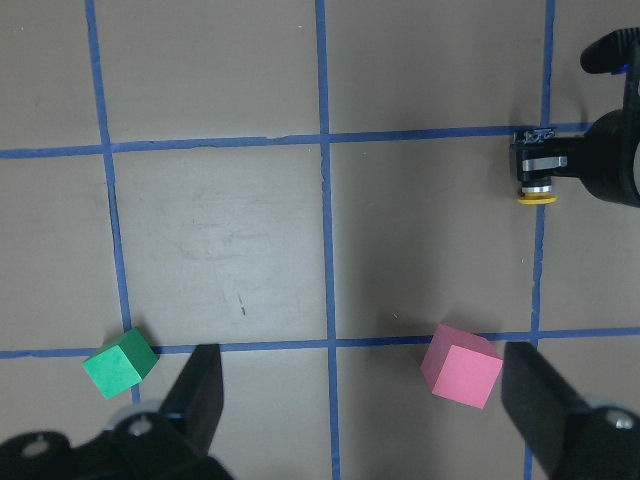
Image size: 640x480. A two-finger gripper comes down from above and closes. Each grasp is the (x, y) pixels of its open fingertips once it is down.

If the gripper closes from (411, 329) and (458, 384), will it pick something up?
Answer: No

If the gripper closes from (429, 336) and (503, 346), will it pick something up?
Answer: Yes

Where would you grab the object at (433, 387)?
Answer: [[420, 388], [467, 325]]

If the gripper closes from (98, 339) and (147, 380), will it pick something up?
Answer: Yes

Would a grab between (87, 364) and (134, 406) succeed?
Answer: No

